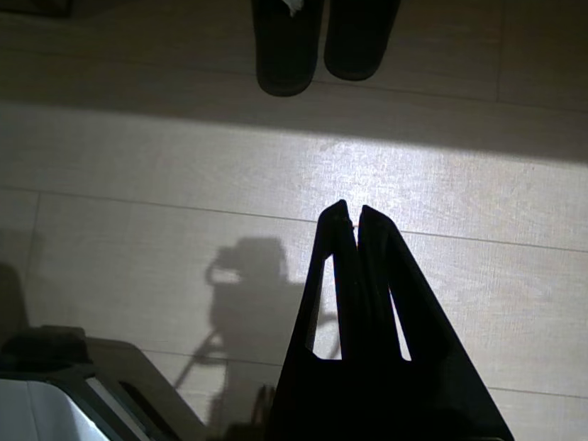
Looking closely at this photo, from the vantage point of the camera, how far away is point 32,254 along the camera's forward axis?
634mm

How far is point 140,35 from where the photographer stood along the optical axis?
0.658 meters

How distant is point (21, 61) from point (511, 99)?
0.681m

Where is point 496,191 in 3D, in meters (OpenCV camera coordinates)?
(0.274, -0.040, 0.608)

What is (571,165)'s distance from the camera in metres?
0.605

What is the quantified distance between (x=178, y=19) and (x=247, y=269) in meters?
0.362

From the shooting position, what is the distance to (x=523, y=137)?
0.614 m

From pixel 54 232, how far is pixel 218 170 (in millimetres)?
234

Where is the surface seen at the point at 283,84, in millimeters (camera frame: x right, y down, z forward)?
(-14, -182, 626)

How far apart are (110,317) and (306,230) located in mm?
285

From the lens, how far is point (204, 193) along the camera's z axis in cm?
63.1

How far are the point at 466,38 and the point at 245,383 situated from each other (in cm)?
55.9

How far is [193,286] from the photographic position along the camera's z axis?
24.31 inches

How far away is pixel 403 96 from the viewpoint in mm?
629

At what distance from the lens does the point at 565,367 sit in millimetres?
575

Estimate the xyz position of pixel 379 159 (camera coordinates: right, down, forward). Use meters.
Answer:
(0.117, -0.082, 0.622)

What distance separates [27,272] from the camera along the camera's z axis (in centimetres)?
63.2

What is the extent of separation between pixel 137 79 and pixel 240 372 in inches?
16.70
